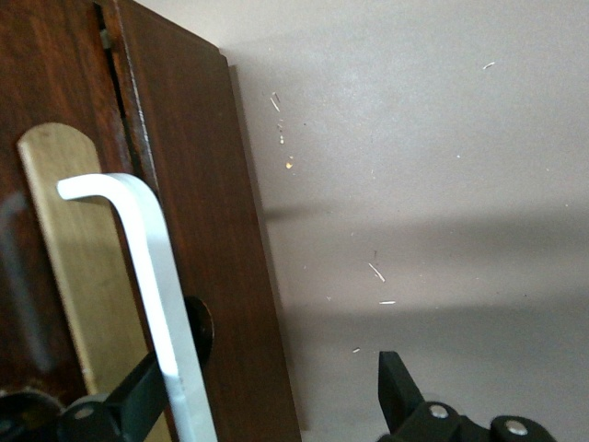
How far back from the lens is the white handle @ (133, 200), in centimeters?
12.0
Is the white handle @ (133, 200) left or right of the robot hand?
left
